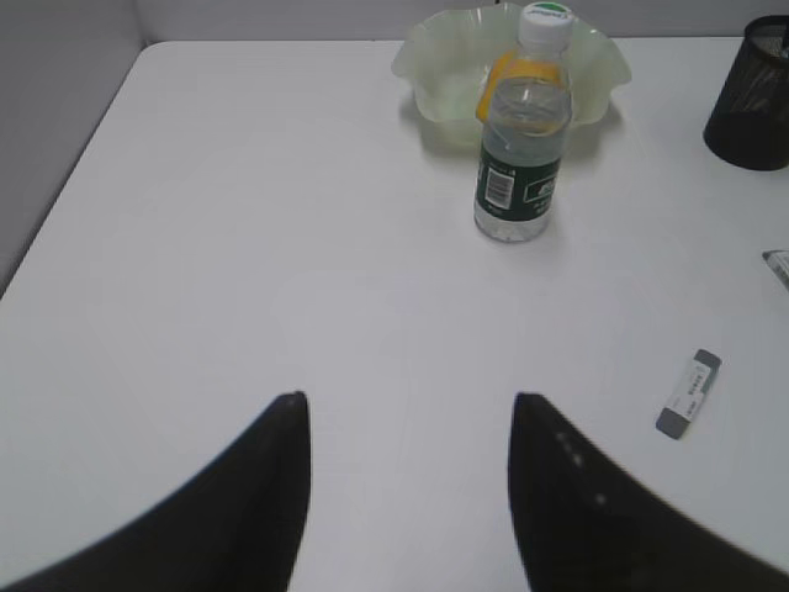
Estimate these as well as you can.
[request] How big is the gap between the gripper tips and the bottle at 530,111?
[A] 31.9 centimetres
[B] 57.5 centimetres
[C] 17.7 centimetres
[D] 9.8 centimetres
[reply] A
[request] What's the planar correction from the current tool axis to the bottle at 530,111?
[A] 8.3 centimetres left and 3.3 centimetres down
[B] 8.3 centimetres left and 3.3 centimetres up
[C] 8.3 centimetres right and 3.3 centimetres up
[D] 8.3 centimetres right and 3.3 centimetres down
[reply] C
